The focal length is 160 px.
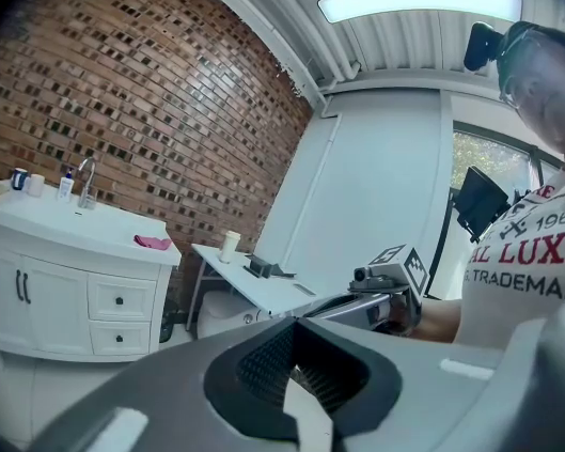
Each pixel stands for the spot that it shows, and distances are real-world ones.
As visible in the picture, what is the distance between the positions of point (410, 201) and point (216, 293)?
175.2 cm

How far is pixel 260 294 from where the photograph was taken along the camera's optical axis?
74.9cm

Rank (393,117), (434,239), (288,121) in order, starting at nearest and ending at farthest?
1. (434,239)
2. (393,117)
3. (288,121)

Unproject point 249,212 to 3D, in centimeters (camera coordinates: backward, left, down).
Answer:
(-161.9, 33.5, -14.2)

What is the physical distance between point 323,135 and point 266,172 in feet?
2.714

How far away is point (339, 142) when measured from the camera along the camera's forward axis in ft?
5.210

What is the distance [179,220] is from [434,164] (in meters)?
2.100

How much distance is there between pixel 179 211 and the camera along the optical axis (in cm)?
114.0

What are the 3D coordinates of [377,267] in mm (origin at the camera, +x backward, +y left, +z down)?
(-193, -129, 56)

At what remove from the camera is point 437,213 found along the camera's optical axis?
884 mm

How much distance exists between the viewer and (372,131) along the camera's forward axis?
140.4 cm

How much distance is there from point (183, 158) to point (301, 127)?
58.52 inches

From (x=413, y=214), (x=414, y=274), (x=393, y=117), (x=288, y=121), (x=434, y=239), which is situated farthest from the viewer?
(x=288, y=121)

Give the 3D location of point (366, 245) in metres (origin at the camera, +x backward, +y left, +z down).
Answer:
(-1.122, -0.640, 0.141)

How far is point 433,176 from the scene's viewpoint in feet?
3.165

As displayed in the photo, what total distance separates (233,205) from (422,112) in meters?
2.155

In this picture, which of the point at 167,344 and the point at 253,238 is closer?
the point at 167,344

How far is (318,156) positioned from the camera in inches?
66.09

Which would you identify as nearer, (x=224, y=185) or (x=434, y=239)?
(x=434, y=239)

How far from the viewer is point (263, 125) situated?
4.958ft

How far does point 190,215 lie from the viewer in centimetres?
120.6

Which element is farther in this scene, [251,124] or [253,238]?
[253,238]

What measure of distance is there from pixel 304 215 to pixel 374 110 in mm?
1476
